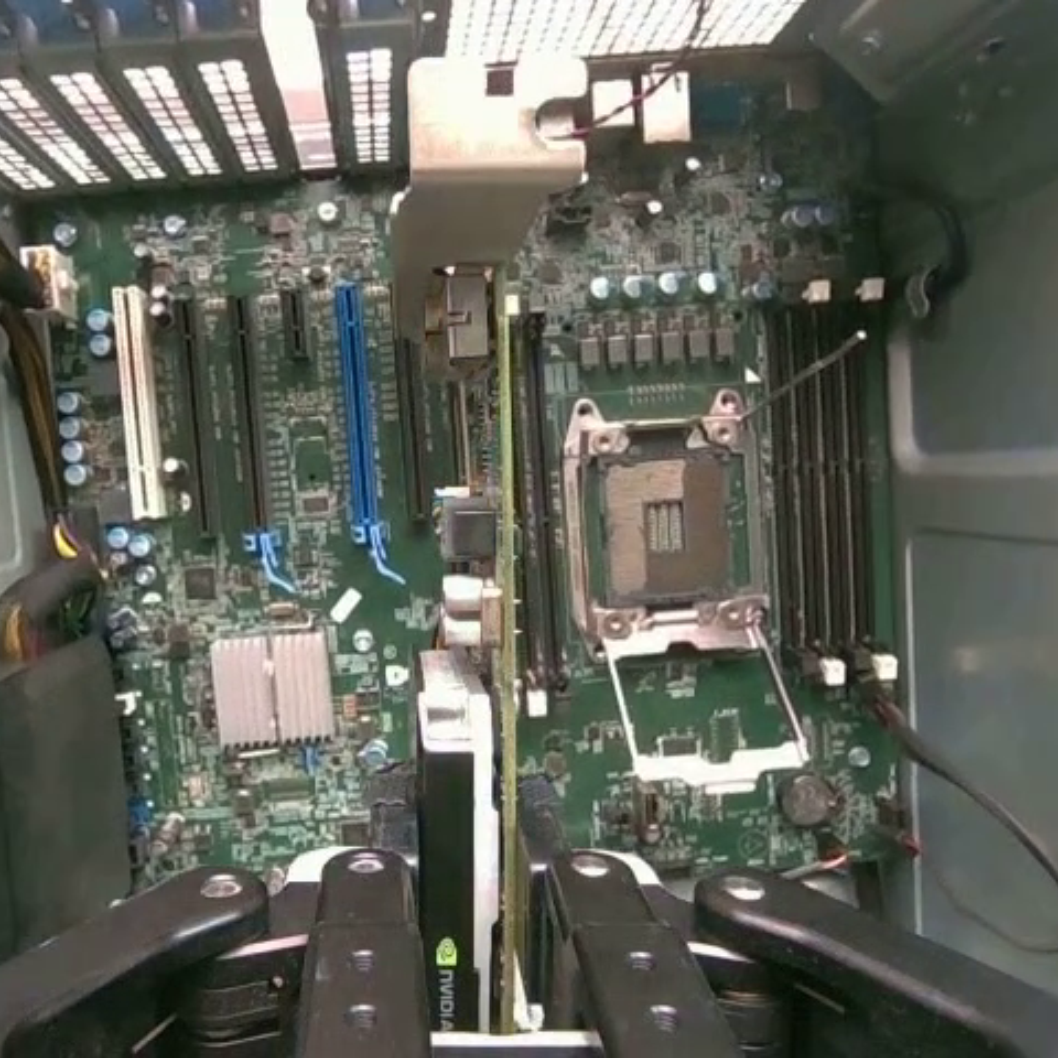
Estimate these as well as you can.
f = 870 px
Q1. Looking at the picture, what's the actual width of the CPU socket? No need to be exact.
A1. 8 cm wide.

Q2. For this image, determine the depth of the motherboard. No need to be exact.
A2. Approximately 34 cm.

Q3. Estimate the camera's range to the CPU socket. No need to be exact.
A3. 34 cm from the camera.

